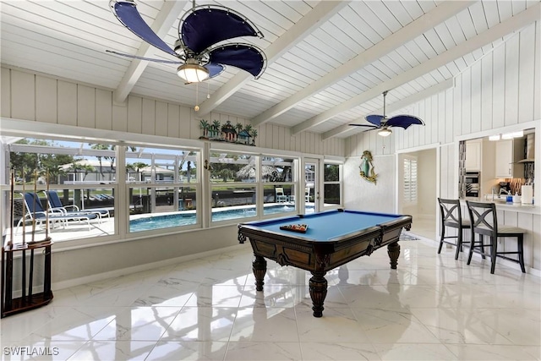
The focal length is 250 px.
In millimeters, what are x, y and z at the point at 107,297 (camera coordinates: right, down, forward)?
(-1916, 1373, 2939)

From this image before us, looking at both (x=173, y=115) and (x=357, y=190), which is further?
(x=357, y=190)

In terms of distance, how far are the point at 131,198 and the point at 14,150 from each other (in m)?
1.38

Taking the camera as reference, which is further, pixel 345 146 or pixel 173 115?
pixel 345 146

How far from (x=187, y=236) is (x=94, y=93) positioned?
8.18ft

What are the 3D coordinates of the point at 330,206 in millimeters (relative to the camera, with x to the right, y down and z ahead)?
(1757, 772, 7359)

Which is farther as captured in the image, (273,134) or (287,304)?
(273,134)

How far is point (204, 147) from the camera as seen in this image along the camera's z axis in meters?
4.44

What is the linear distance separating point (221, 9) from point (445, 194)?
5.51 m

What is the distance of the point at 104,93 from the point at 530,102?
6011 mm

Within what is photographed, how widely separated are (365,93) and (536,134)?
2499 millimetres

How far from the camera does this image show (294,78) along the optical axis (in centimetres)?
398

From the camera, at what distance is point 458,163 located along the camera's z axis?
4.75 metres

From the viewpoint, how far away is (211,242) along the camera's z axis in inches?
180

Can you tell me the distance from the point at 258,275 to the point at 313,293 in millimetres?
822

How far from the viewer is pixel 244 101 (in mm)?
4492

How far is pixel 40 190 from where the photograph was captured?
3.05 m

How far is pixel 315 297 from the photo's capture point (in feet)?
8.21

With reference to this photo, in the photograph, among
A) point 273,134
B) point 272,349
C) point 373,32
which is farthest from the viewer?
point 273,134

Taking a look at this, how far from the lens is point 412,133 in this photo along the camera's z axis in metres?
5.93

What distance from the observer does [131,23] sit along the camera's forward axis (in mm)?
1548

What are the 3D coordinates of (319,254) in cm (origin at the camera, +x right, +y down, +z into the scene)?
(45, 69, 231)

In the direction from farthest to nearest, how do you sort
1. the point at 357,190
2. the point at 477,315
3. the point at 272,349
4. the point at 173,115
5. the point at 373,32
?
the point at 357,190, the point at 173,115, the point at 373,32, the point at 477,315, the point at 272,349
